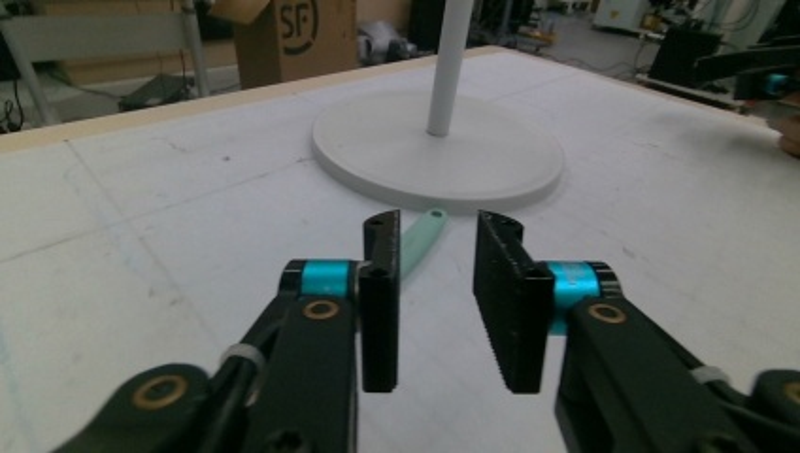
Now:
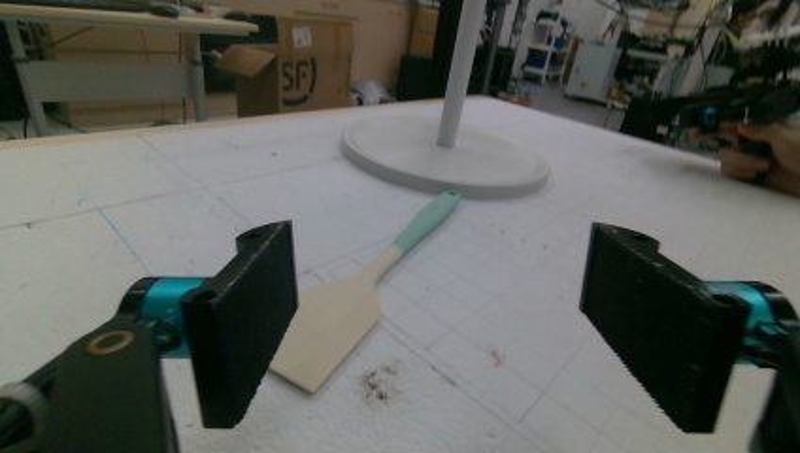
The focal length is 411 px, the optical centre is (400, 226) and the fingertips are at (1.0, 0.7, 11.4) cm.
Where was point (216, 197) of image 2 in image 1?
[137, 237]
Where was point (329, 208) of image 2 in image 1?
[277, 247]
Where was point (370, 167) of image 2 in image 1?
[339, 174]
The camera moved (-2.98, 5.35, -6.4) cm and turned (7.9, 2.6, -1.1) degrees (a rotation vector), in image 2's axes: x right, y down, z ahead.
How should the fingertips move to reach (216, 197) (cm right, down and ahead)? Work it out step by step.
In image 1: (137, 237)
Lens distortion: small
Corrected for the turn = (137, 237) rotated by (-7.9, -2.6, 1.1) degrees = (106, 290)
Disparity in x = 106 - 216 = -110 px
Pixels from centre = 106 - 400 = -294 px
Depth = (focal length * move right - pixels from centre * move ahead) / disparity = (411 * (-2.98) - (-294) * (-6.4)) / (-110) = (-1224.78 - 1881.6) / (-110) = -3106.38 / (-110) = 28.2 cm
Right of the camera = (x - centre x) * depth / focal length = (216 - 400) * 28.2 / 411 = -12.6 cm
Down from the camera = (y - centre y) * depth / focal length = (197 - 226) * 28.2 / 411 = -2.0 cm
Offset = (right, down, depth) - fingertips = (-12.6, -2.0, 28.2) - (1.0, 0.7, 11.4) = (-13.6, -2.7, 16.8) cm
Is that point where the fingertips would close? no
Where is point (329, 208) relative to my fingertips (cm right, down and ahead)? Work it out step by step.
In image 1: (277, 247)
Lens distortion: small
Corrected for the turn = (277, 247) rotated by (-7.9, -2.6, 1.1) degrees = (253, 303)
Disparity in y = 303 - 208 = 95 px
Pixels from centre = 303 - 226 = 77 px
Depth = (focal length * move down - pixels from centre * move ahead) / disparity = (411 * 5.35 - 77 * (-6.4)) / 95 = (2198.85 - (-492.8)) / 95 = 2691.65 / 95 = 28.3 cm
Right of the camera = (x - centre x) * depth / focal length = (329 - 400) * 28.3 / 411 = -4.9 cm
Down from the camera = (y - centre y) * depth / focal length = (208 - 226) * 28.3 / 411 = -1.2 cm
Offset = (right, down, depth) - fingertips = (-4.9, -1.2, 28.3) - (1.0, 0.7, 11.4) = (-5.9, -1.9, 16.9) cm
Is that point where the fingertips would close? no
